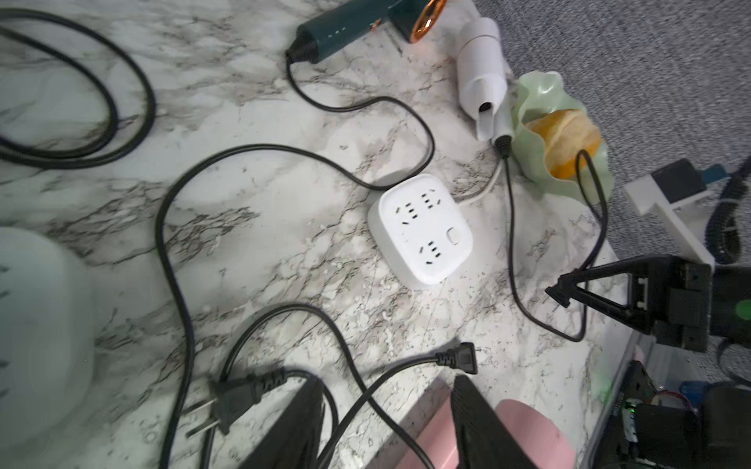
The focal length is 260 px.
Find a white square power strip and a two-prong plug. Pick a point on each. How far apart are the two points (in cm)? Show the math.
White square power strip: pixel (418, 227), depth ~ 25.0 cm
Two-prong plug: pixel (236, 394), depth ~ 15.7 cm
Offset in the image plane ~ 15.6 cm
Depth offset = 25.0 - 15.7 = 9.3 cm
Straight-line distance = sqrt(offset in the image plane**2 + depth offset**2) = sqrt(15.6**2 + 9.3**2) = 18.2 cm
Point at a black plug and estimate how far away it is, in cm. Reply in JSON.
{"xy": [457, 357], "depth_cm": 24.8}
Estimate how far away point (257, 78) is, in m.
0.250
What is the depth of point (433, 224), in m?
0.260
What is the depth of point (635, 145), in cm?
47.9
